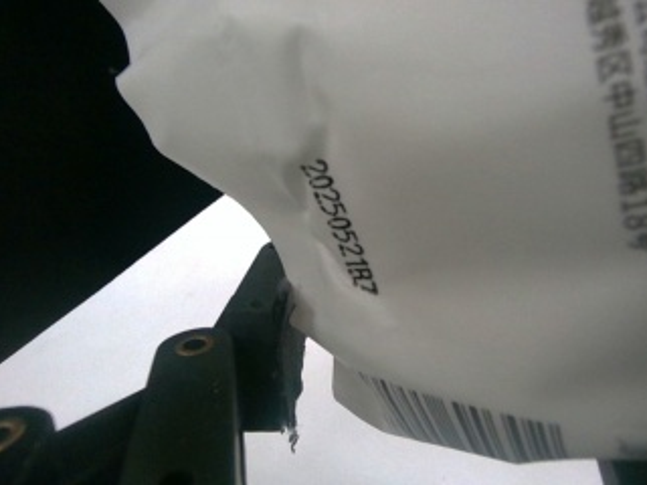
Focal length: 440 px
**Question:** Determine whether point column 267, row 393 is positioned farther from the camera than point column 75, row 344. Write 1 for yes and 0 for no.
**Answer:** 0

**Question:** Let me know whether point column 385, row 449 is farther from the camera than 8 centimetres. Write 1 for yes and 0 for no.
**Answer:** 1

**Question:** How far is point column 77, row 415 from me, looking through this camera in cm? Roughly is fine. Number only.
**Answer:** 27

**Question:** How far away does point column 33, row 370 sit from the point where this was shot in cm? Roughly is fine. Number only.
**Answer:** 33

